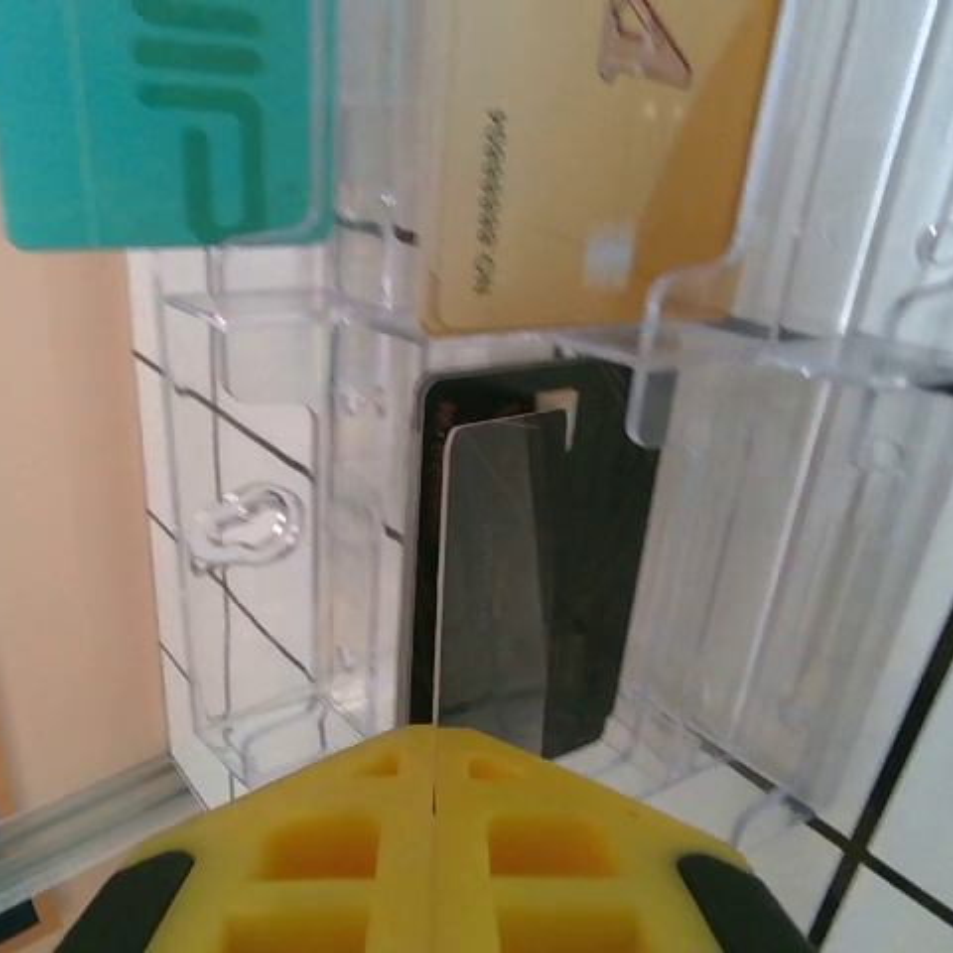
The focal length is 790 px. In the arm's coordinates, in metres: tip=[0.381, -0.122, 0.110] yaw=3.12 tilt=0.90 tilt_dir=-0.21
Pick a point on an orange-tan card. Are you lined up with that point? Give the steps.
Orange-tan card: pixel (588, 159)
Where the gripper would land if lowered straight down: (828, 555)
Error right in the picture ≈ -0.021 m
Error up in the picture ≈ 0.071 m
Picture right, in the arm's axes = (cos(yaw), sin(yaw)) = (cos(3.12), sin(3.12)) = (-1.000, 0.022)
Picture up, in the arm's axes = (-sin(yaw), cos(yaw)) = (-0.022, -1.000)
Move = error right * picture right + error up * picture up = -0.021 * (-1.000, 0.022) + 0.071 * (-0.022, -1.000) = (0.019, -0.071) m
Goal = tip + move = (0.381, -0.122) + (0.019, -0.071) = (0.400, -0.193) m
Distance to move = sqrt(0.019^2 + (-0.071)^2) = 0.073 m
Lined up (within 0.02 m)? 0.073 >= 0.02, so no
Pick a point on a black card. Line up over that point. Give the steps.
Black card: pixel (598, 556)
Where the gripper would land if lowered straight down: (828, 555)
Error right in the picture ≈ -0.030 m
Error up in the picture ≈ -0.001 m
Picture right, in the arm's axes = (cos(yaw), sin(yaw)) = (cos(3.12), sin(3.12)) = (-1.000, 0.022)
Picture up, in the arm's axes = (-sin(yaw), cos(yaw)) = (-0.022, -1.000)
Move = error right * picture right + error up * picture up = -0.030 * (-1.000, 0.022) + (-0.001) * (-0.022, -1.000) = (0.030, 0.000) m
Goal = tip + move = (0.381, -0.122) + (0.030, 0.000) = (0.411, -0.122) m
Distance to move = sqrt(0.030^2 + 0.000^2) = 0.030 m
Lined up before moving (within 0.02 m)? 0.030 >= 0.02, so no
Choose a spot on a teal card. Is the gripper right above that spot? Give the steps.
Teal card: pixel (151, 120)
Where the gripper would land if lowered straight down: (828, 555)
Error right in the picture ≈ -0.073 m
Error up in the picture ≈ 0.077 m
Picture right, in the arm's axes = (cos(yaw), sin(yaw)) = (cos(3.12), sin(3.12)) = (-1.000, 0.022)
Picture up, in the arm's axes = (-sin(yaw), cos(yaw)) = (-0.022, -1.000)
Move = error right * picture right + error up * picture up = -0.073 * (-1.000, 0.022) + 0.077 * (-0.022, -1.000) = (0.071, -0.079) m
Goal = tip + move = (0.381, -0.122) + (0.071, -0.079) = (0.452, -0.201) m
Distance to move = sqrt(0.071^2 + (-0.079)^2) = 0.106 m
Lined up (within 0.02 m)? 0.106 >= 0.02, so no
